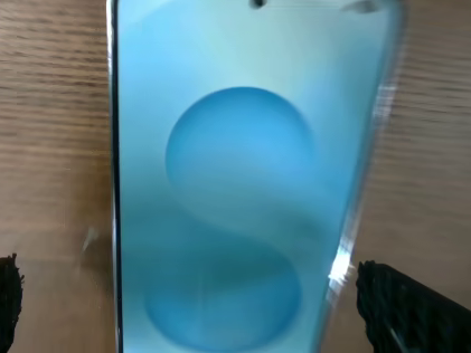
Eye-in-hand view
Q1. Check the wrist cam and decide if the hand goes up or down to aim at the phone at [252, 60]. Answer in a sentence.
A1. Move up in the image.

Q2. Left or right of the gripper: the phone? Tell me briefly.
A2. Right, no doubt.

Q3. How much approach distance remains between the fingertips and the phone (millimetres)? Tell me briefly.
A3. About 20 millimeters along the axis.

